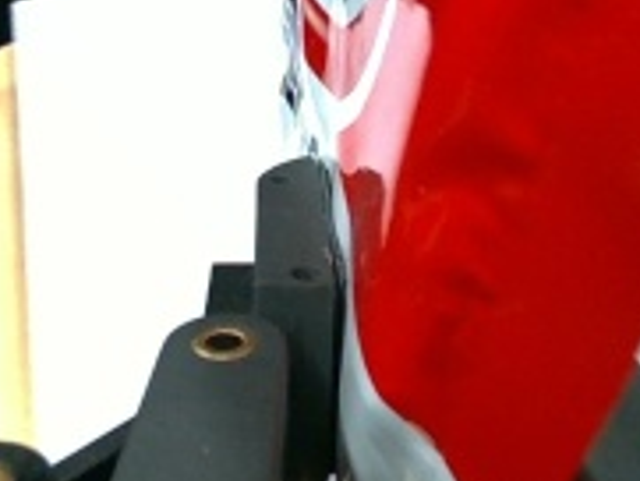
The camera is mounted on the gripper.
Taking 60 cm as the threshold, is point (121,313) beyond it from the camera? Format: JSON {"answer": false}
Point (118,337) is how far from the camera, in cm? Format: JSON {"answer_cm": 23.9}
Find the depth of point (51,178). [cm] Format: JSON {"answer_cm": 30.0}
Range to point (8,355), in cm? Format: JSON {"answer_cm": 23.8}
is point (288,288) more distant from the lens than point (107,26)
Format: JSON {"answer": false}
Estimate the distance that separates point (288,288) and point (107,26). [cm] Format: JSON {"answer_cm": 34.3}
